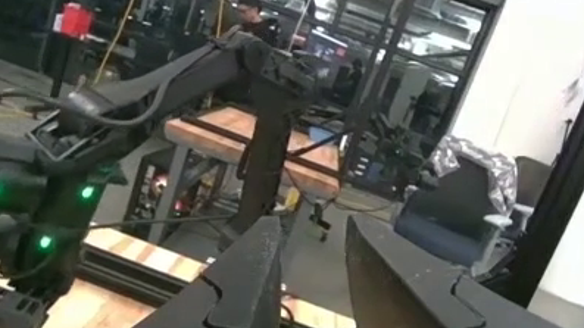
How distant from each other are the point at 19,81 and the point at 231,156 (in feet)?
12.91

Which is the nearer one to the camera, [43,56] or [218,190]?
[218,190]

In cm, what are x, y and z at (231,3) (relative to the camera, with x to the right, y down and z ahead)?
(-59.7, -158.2, 464.5)

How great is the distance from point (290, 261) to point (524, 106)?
7.996 ft

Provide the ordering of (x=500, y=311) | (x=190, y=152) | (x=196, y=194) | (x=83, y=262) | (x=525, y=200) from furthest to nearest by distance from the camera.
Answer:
(x=525, y=200) > (x=196, y=194) > (x=190, y=152) > (x=83, y=262) > (x=500, y=311)

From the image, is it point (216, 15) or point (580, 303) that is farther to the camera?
point (216, 15)

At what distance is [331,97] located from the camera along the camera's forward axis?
3.57 m

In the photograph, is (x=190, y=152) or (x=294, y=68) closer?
(x=294, y=68)

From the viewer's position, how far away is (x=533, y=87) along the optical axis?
4.04m

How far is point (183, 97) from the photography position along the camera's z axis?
0.50 meters

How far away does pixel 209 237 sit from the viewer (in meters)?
2.78

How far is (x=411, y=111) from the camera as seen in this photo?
4.53 metres

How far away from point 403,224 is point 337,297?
632 mm

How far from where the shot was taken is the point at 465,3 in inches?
171.38

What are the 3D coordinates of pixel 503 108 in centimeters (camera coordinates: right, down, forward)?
(180.9, -47.9, 410.9)

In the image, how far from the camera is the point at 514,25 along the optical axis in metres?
4.07

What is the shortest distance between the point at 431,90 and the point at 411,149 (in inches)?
101.20

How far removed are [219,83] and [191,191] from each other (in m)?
2.36

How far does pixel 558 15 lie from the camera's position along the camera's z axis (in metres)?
3.98

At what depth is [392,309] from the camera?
3.06 inches

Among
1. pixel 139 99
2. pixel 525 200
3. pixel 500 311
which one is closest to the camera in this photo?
pixel 500 311

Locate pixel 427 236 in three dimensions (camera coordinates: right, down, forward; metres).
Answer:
(0.848, 0.452, 3.030)

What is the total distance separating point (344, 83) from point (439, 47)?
1393mm
